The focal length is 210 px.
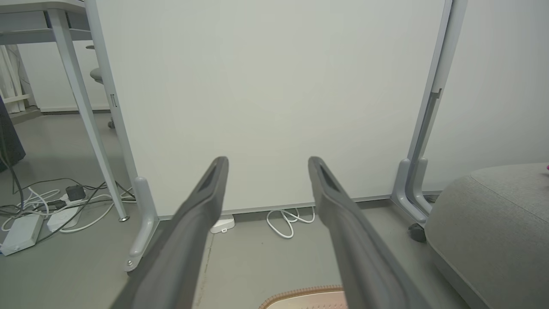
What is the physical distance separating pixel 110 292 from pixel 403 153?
105.9 cm

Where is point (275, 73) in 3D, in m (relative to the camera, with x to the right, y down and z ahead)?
(0.003, -0.219, 0.608)

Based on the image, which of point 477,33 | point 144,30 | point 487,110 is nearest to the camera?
point 144,30

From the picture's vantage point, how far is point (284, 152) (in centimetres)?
71.2

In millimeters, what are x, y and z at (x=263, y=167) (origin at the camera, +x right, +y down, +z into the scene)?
(-38, 67, 722)

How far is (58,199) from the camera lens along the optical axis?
37.94 inches

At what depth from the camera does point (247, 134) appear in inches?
26.39

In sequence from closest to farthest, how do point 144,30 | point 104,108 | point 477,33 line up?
point 144,30 → point 477,33 → point 104,108

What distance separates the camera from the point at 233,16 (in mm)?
539

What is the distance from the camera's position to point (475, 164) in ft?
2.79

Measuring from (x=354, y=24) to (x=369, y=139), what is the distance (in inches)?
14.58

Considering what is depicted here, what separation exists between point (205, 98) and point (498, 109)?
1069mm

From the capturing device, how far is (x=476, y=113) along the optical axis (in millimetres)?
751

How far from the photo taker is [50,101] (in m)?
2.44

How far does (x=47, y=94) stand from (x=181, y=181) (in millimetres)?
3080

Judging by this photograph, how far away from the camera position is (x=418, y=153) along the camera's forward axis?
790mm

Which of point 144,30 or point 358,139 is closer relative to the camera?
point 144,30

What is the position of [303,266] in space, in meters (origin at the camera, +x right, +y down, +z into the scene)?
(0.090, 0.373, 0.649)

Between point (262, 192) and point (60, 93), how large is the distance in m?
3.18

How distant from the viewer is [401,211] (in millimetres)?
867

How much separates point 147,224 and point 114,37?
1.900 ft

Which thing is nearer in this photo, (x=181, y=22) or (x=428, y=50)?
(x=181, y=22)
